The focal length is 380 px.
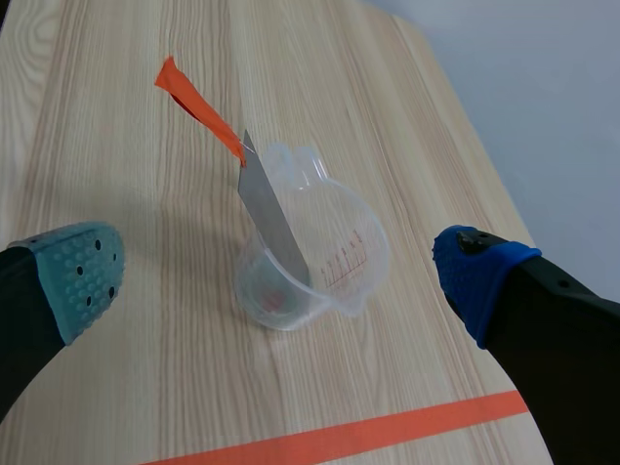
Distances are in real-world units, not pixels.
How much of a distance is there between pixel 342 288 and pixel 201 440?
13.0 centimetres

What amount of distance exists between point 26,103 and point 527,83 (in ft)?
2.55

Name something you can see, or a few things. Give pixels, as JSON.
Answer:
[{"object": "metal strip", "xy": [273, 219]}, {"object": "beaker", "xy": [310, 254]}]

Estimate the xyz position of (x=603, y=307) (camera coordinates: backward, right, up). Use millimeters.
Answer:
(-62, 49, -13)

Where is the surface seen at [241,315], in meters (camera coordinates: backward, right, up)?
(-0.280, -0.050, -0.060)

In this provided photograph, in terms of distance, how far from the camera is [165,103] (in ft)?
1.17

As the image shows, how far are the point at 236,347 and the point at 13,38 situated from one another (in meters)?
0.32

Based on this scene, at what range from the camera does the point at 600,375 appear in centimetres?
6.3

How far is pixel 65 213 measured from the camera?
0.866 feet

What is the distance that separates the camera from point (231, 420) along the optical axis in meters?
0.24

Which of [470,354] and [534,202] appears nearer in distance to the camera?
[470,354]

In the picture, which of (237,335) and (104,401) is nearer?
(104,401)

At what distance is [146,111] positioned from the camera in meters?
0.34

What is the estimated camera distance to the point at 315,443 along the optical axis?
255 mm

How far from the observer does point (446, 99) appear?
616mm

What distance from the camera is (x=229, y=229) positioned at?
314 mm

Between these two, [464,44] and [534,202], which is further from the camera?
[534,202]

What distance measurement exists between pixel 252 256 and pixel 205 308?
0.06 metres
